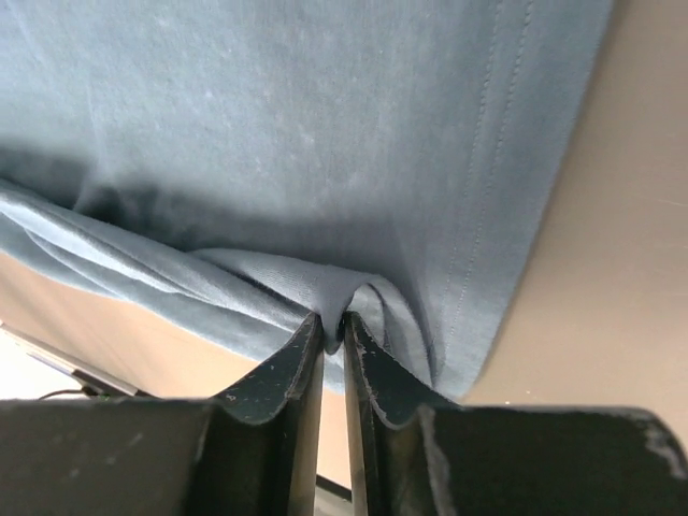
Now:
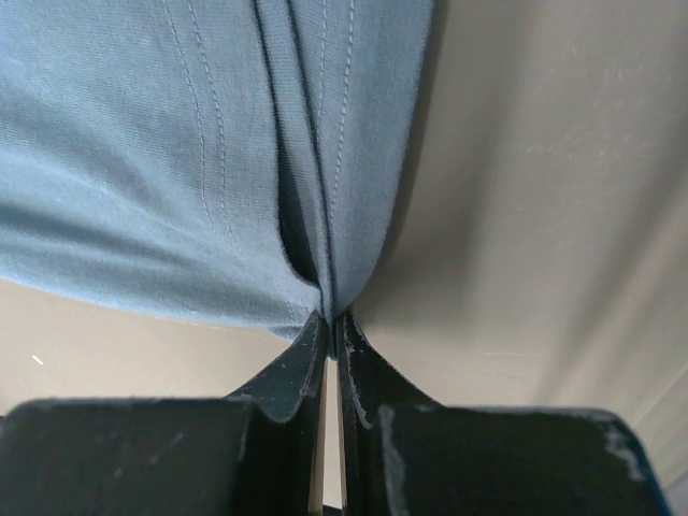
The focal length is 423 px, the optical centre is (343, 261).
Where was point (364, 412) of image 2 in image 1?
on the gripper
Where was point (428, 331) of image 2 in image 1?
hidden
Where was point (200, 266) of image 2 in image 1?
hidden
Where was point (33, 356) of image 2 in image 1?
hidden
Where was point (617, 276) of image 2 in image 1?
out of view
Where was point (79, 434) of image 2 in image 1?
on the gripper
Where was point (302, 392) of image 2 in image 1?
on the gripper
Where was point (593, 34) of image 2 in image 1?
out of view
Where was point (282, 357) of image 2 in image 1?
on the gripper
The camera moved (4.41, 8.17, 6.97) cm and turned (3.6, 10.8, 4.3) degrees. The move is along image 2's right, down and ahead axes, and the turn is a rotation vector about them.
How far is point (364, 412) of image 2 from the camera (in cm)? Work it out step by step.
Match in image 1: it moves with the camera, so can't triangulate
Estimated depth ≈ 6.7 cm
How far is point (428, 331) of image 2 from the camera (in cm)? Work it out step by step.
Match in image 1: hidden, so can't triangulate
Estimated depth ≈ 14.7 cm
